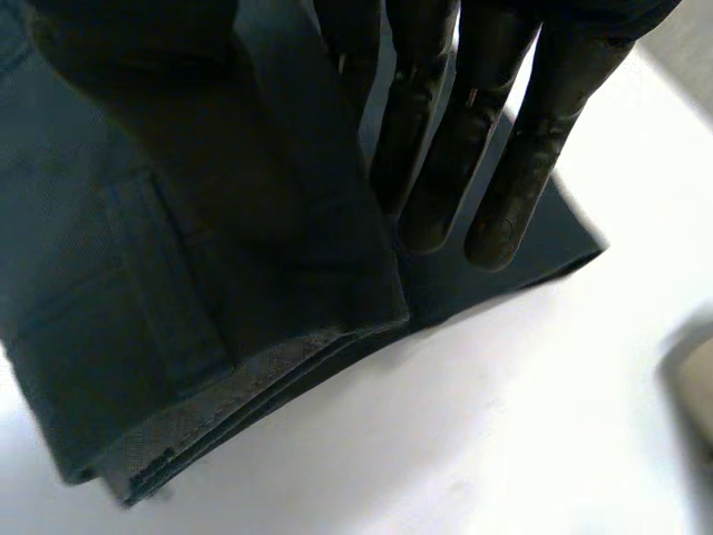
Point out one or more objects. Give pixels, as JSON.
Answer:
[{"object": "garment", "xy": [144, 323]}]

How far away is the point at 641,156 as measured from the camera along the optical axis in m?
0.405

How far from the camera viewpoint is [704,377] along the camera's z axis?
235 mm

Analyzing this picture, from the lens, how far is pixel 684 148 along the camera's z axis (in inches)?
18.07

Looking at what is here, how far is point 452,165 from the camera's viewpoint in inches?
4.76

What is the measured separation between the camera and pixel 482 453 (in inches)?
7.74

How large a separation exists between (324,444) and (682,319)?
0.278 metres

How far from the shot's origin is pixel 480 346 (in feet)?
0.738

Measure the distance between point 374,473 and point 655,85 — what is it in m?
0.581

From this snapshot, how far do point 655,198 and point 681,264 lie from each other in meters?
0.067

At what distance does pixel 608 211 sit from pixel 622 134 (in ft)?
0.415

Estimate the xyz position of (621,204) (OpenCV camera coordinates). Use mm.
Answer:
(214, -47, 348)

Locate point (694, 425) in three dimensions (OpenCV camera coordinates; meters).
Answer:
(0.204, 0.096, 0.259)

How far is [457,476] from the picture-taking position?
0.613 feet

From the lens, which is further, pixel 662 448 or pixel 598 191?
pixel 598 191

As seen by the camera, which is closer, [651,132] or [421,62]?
[421,62]

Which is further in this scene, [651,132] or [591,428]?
[651,132]

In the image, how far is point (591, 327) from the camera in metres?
0.264
